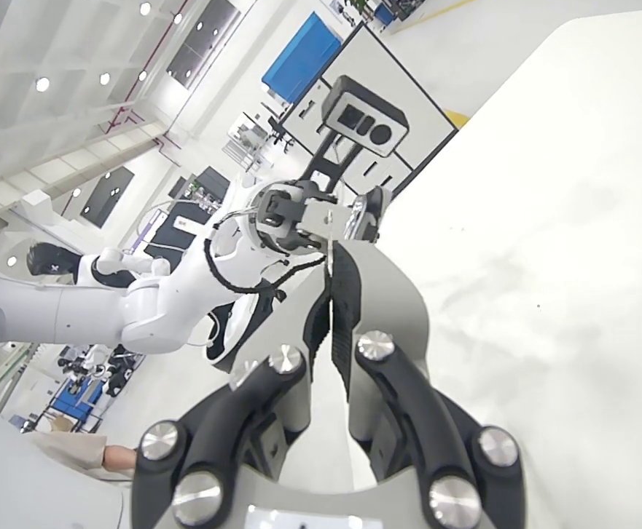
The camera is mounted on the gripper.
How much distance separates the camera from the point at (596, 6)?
1729 millimeters.
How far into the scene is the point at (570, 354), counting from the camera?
257 millimeters.
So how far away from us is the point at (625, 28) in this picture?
396 millimeters.
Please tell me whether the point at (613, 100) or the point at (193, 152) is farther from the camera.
The point at (193, 152).
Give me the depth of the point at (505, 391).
282 millimeters.
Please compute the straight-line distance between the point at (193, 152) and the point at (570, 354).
6638 millimeters.
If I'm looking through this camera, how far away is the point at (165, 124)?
5945 millimeters.
